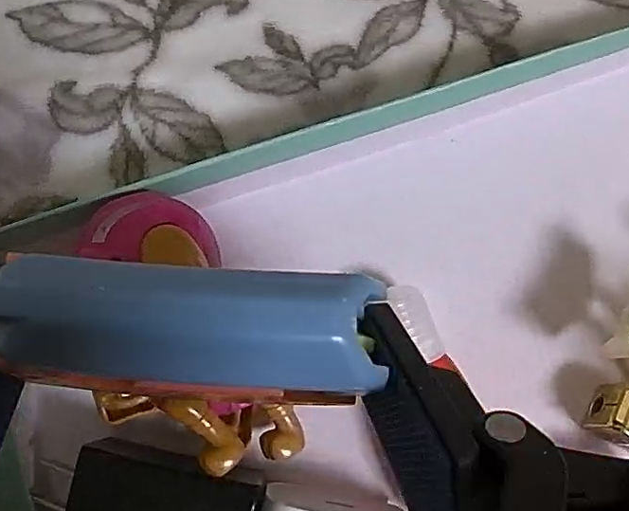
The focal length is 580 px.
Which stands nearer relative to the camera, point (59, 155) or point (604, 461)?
point (604, 461)

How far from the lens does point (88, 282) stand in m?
0.086

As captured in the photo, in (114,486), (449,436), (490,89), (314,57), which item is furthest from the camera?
(314,57)

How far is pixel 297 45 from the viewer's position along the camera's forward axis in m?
0.197

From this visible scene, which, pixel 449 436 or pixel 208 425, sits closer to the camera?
pixel 449 436

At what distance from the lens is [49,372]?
88 mm

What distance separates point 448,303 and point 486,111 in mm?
66

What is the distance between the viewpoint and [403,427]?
0.307ft

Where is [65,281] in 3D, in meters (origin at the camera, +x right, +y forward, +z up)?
(-0.039, 0.086, -0.005)

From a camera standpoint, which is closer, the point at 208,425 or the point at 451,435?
the point at 451,435

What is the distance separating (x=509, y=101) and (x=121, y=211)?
134mm

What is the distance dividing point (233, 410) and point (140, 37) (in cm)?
13.5

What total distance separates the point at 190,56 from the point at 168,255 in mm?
91

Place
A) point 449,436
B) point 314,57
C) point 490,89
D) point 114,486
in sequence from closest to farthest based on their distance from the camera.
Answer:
point 449,436, point 114,486, point 490,89, point 314,57

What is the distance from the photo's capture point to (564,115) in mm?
196

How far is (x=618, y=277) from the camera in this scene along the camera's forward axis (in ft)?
0.618

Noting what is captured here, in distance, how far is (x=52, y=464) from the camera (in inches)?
6.62

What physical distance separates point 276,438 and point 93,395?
0.055 metres

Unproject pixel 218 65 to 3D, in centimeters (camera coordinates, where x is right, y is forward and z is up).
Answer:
(-3.3, 19.3, 6.6)

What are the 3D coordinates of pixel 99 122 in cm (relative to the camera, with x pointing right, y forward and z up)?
(-7.4, 18.7, 4.5)

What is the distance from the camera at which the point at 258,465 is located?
0.173 m

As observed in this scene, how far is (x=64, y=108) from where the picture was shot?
0.187 m

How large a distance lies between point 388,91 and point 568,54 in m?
0.065
